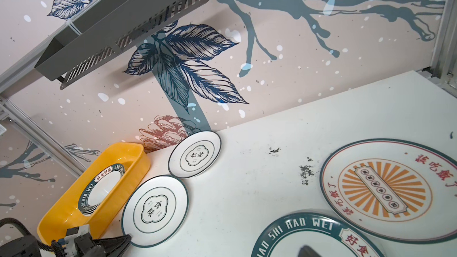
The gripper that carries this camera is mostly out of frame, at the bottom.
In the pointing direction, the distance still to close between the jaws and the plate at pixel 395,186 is 7.1 inches.
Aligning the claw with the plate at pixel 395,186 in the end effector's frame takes 12.2 inches to the right and 4.2 inches down.
